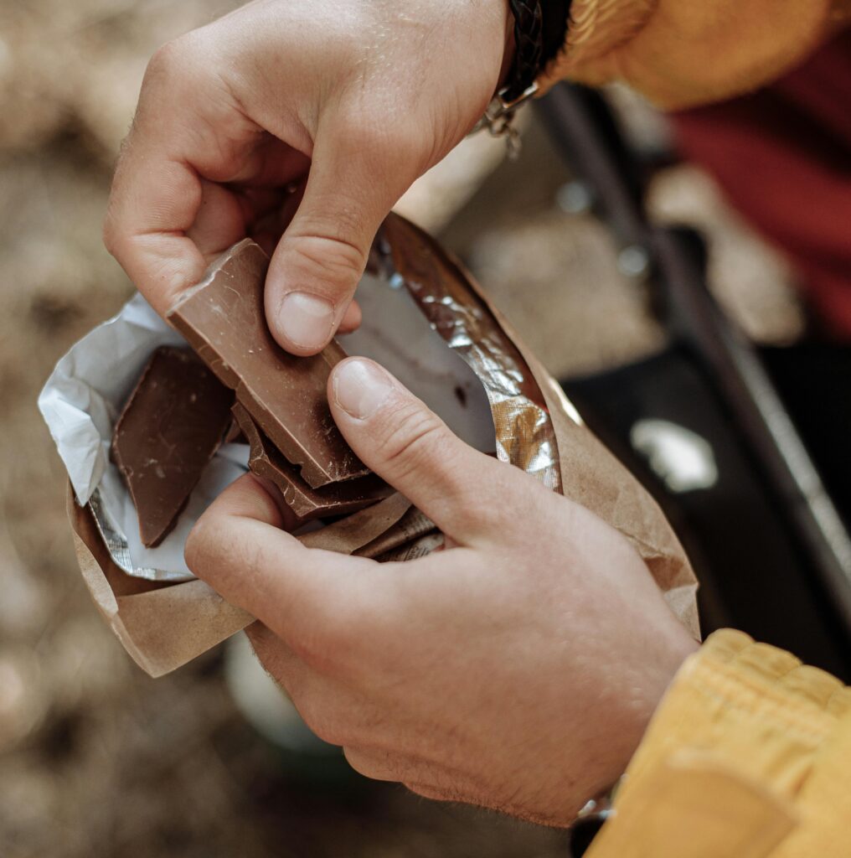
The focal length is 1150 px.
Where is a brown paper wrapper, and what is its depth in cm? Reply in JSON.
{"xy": [394, 519], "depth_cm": 27.6}
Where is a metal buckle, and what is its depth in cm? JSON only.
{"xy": [505, 118], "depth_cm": 31.6}
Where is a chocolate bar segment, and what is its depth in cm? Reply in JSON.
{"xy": [266, 366], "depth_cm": 26.7}
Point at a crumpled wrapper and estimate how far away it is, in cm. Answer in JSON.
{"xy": [425, 359], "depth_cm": 29.7}
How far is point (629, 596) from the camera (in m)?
0.252
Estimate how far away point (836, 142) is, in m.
0.361
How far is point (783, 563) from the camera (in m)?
0.338
